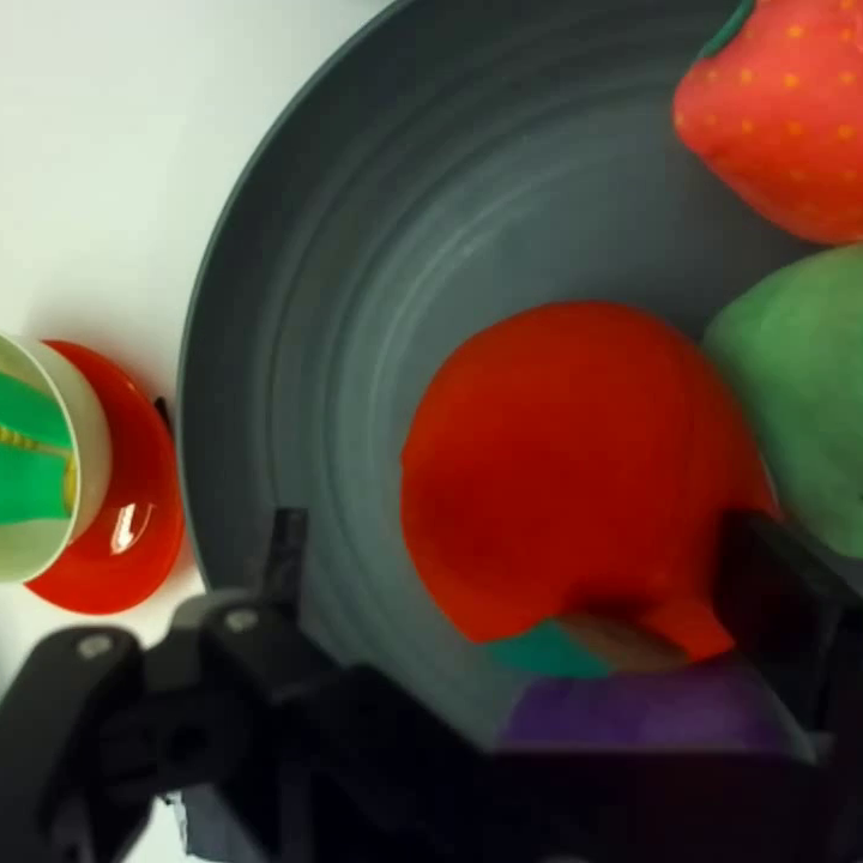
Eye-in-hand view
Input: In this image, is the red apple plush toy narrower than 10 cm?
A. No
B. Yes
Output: B
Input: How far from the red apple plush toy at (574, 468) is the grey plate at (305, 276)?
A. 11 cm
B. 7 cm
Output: A
